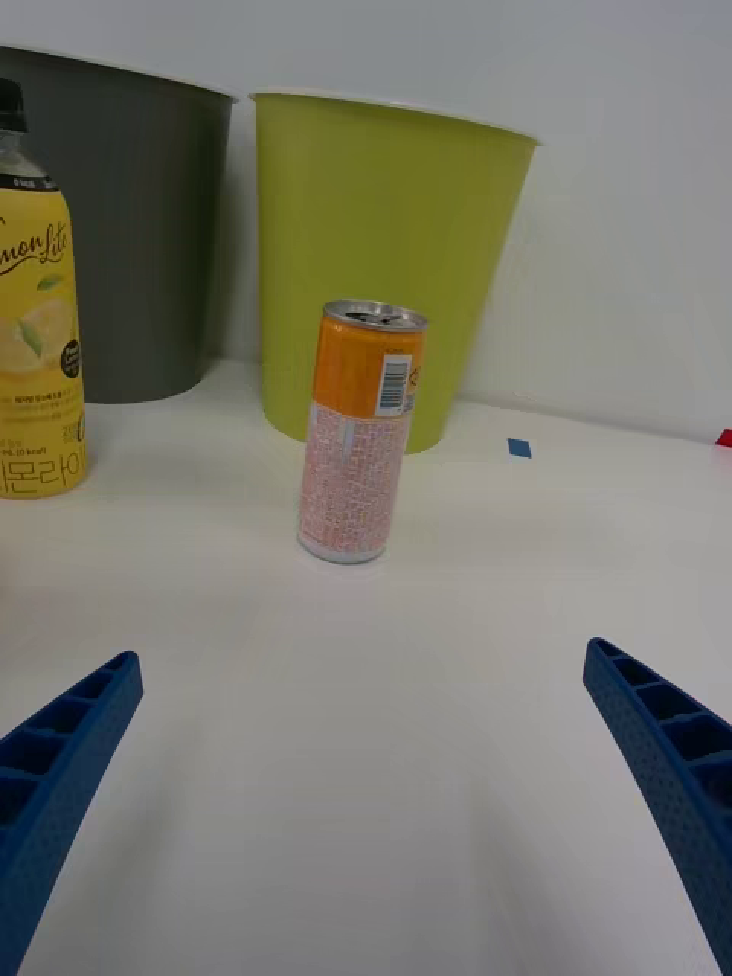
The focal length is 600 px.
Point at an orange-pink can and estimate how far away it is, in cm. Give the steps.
Pixel: (359, 433)
Opposite edges: (338, 561), (377, 302)
Apparent size = √((377 − 338)² + (561 − 302)²) = 262 px
Physical size ≈ 13.9 cm
Depth = focal length × physical size / apparent size = 600 × 13.9 / 262 = 31.8 cm
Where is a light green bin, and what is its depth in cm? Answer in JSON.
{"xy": [385, 260], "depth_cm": 38.5}
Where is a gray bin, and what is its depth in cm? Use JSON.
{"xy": [128, 227], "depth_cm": 41.3}
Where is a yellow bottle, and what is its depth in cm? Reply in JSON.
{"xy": [37, 328], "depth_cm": 30.2}
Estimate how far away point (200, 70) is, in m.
0.500
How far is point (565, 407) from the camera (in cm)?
61.0
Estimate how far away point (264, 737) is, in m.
0.226
